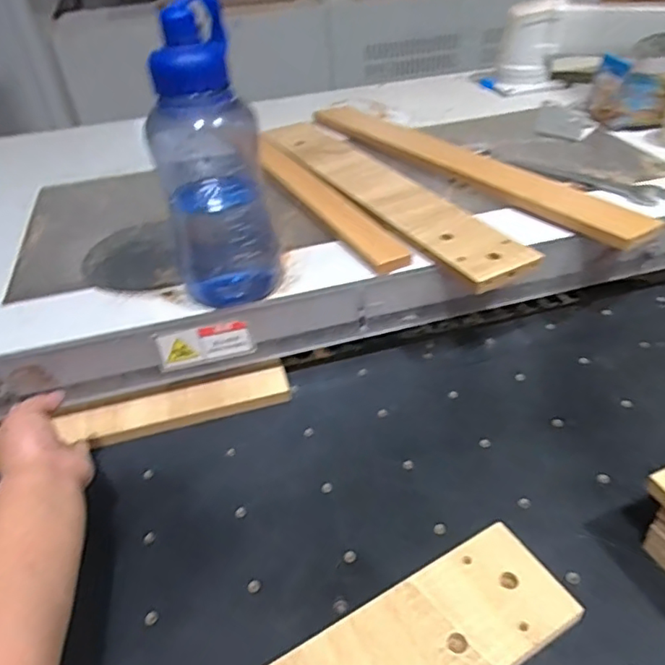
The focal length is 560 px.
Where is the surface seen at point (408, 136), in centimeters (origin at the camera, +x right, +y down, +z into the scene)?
(12.6, -32.6, 94.3)

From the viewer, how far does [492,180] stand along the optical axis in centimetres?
78.5

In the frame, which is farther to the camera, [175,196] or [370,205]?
[370,205]

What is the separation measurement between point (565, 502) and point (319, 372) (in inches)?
11.72

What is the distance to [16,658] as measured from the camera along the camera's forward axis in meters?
0.32

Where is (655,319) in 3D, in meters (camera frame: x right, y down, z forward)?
(0.409, -0.017, 0.700)

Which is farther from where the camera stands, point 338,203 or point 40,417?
point 338,203

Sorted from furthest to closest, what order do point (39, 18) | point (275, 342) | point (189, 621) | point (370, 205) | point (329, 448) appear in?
point (39, 18)
point (370, 205)
point (275, 342)
point (329, 448)
point (189, 621)

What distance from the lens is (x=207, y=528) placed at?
512 mm

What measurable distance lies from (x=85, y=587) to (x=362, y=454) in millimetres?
270

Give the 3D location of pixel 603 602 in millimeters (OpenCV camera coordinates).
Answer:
(209, 208, 423)

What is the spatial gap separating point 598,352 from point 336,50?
201.8 centimetres

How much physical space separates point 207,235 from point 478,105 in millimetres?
727

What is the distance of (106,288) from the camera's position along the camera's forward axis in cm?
63.3

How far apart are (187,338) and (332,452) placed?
7.51 inches

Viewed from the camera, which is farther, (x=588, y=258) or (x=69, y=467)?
(x=588, y=258)

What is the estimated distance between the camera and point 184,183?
1.904ft

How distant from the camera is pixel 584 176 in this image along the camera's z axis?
0.78 m

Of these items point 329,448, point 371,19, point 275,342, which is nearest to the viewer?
point 329,448

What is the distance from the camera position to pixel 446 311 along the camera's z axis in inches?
26.22

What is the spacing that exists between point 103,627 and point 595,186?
74.4 cm

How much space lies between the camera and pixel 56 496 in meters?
0.42

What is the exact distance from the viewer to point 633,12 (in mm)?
967
